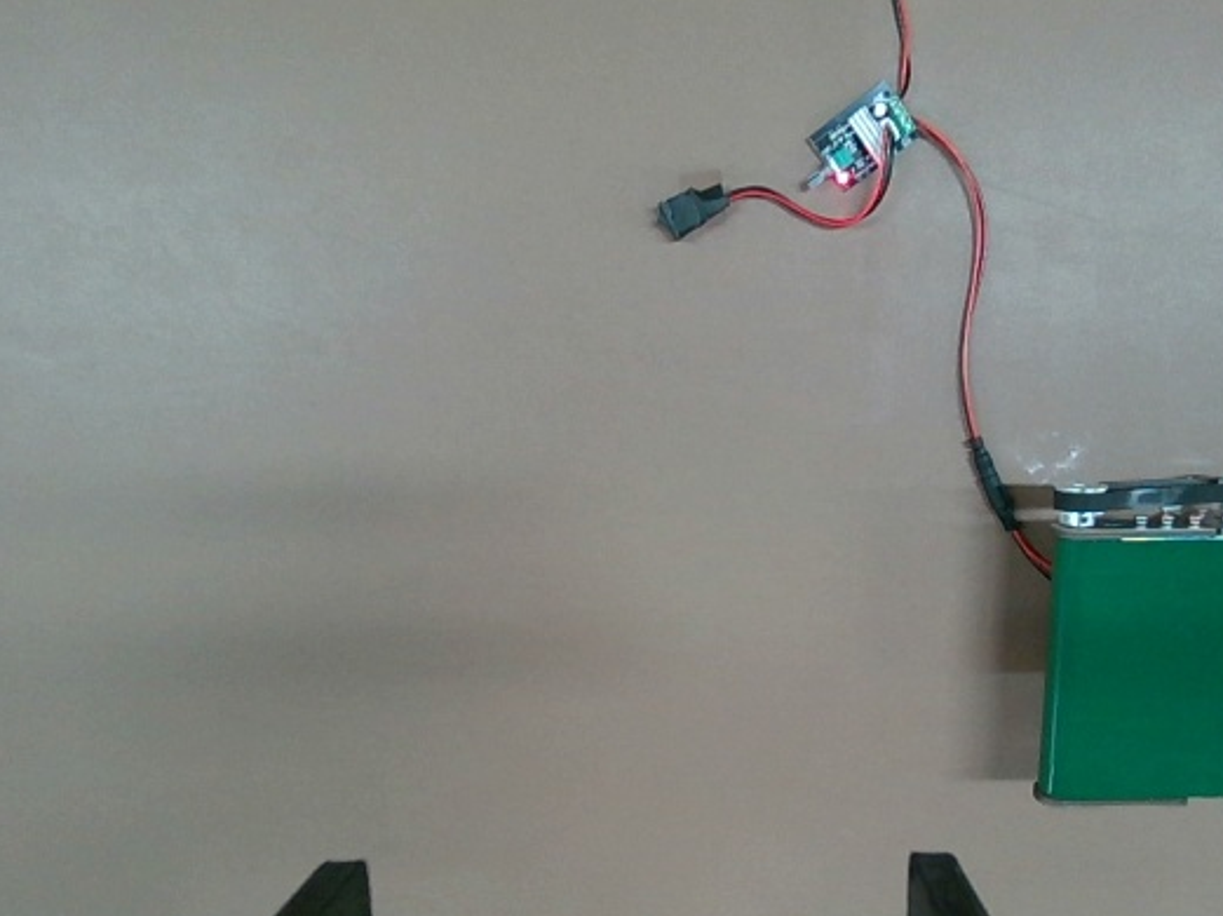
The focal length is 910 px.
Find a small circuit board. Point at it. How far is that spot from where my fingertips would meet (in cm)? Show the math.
Where the fingertips would meet: pixel (645, 878), depth ≈ 16.4 cm
Small circuit board: pixel (853, 142), depth ≈ 49.2 cm
Ahead = object depth - fingertip depth = 49.2 - 16.4 = 32.8 cm
Right of the fingertips ≈ 9.2 cm
Down from the fingertips ≈ -27.5 cm
Total distance = √(ahead² + right² + down²) = √(32.8² + 9.2² + (-27.5)²) = 43.8 cm
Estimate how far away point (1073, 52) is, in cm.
48.9
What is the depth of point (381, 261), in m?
0.511
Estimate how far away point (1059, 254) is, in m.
0.512
